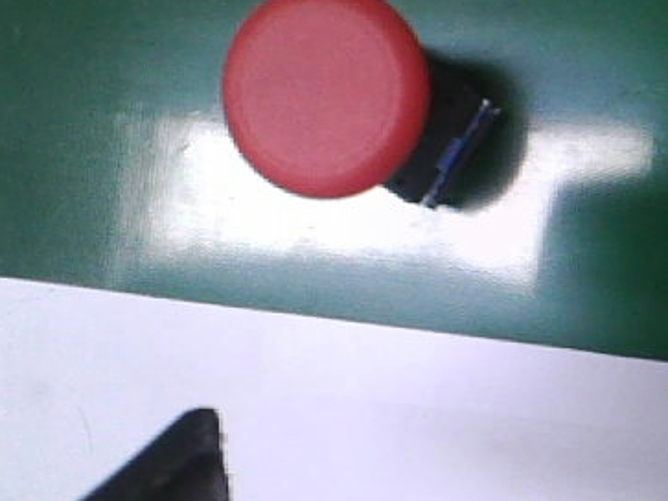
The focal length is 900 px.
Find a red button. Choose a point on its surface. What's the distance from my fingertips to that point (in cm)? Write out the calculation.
Where the fingertips would meet: pixel (481, 468), depth: about 11.7 cm
Red button: pixel (326, 76), depth: about 15.8 cm
Forward = object depth - fingertip depth = 15.8 - 11.7 = 4.1 cm
Right of the fingertips: about -2.6 cm
Down from the fingertips: about -5.7 cm
Distance = sqrt(forward^2 + right^2 + down^2) = sqrt(4.1^2 + (-2.6)^2 + (-5.7)^2) = 7.5 cm
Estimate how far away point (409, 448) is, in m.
0.304
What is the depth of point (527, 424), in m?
0.296
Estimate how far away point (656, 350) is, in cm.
22.0
